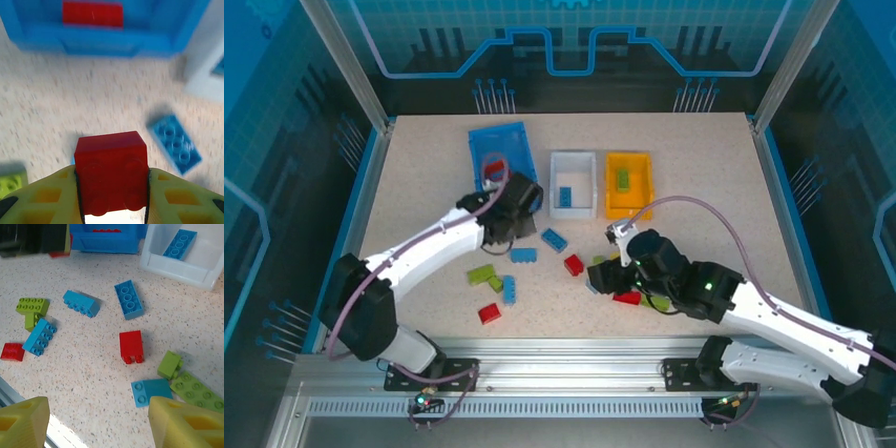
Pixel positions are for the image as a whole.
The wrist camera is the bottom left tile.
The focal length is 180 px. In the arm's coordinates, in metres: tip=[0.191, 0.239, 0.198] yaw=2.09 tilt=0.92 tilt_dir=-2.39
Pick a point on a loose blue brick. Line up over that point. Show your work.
Loose blue brick: at (129, 299)
Going straight down, the gripper lands at: (137, 415)
Offset right in the picture ≈ 0.007 m, after correcting for the viewing angle (in raw pixels, the point is left of the landing spot)
Offset up in the picture ≈ 0.176 m
Picture right, in the arm's axes = (cos(yaw), sin(yaw)) = (cos(2.09), sin(2.09)) = (-0.496, 0.868)
Picture up, in the arm's axes = (-sin(yaw), cos(yaw)) = (-0.868, -0.496)
Move = offset right × picture right + offset up × picture up = 0.007 × (-0.496, 0.868) + 0.176 × (-0.868, -0.496) = (-0.156, -0.081) m
New position = tip + move = (0.191, 0.239) + (-0.156, -0.081) = (0.035, 0.158) m
Length of the move = √((-0.156)² + (-0.081)²) = 0.176 m
Lined up to begin with (within 0.02 m)? 0.176 ≥ 0.02, so no
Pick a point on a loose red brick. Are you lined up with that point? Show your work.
Loose red brick: at (131, 346)
Going straight down, the gripper lands at: (137, 415)
Offset right in the picture ≈ 0.004 m
Offset up in the picture ≈ 0.092 m
Picture right, in the arm's axes = (cos(yaw), sin(yaw)) = (cos(2.09), sin(2.09)) = (-0.496, 0.868)
Picture up, in the arm's axes = (-sin(yaw), cos(yaw)) = (-0.868, -0.496)
Move = offset right × picture right + offset up × picture up = 0.004 × (-0.496, 0.868) + 0.092 × (-0.868, -0.496) = (-0.082, -0.042) m
New position = tip + move = (0.191, 0.239) + (-0.082, -0.042) = (0.109, 0.197) m
Length of the move = √((-0.082)² + (-0.042)²) = 0.092 m
Lined up (within 0.02 m)? 0.092 ≥ 0.02, so no
